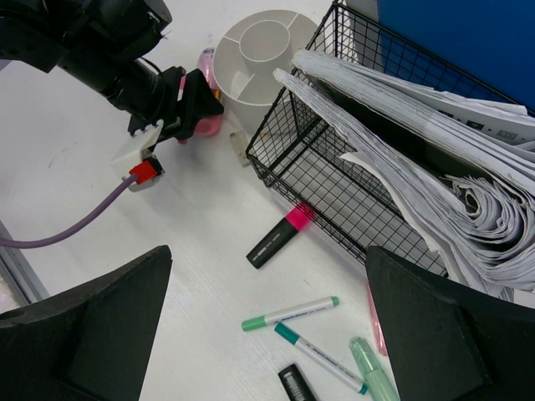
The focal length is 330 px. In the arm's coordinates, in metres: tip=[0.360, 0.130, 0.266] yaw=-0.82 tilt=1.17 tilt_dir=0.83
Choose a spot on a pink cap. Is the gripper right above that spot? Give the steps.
Pink cap: at (299, 216)
Where the gripper would land: (308, 292)
Gap right in the picture: about -0.006 m
Gap up in the picture: about 0.095 m
Picture right, in the arm's axes = (cos(yaw), sin(yaw)) = (cos(-0.82), sin(-0.82)) = (0.682, -0.731)
Picture up, in the arm's axes = (-sin(yaw), cos(yaw)) = (0.731, 0.682)
Move = gap right * picture right + gap up * picture up = -0.006 * (0.682, -0.731) + 0.095 * (0.731, 0.682) = (0.065, 0.069) m
Target = tip + move = (0.360, 0.130) + (0.065, 0.069) = (0.425, 0.199) m
Distance to move = sqrt(0.065^2 + 0.069^2) = 0.095 m
Lined up (within 0.02 m)? 0.095 >= 0.02, so no
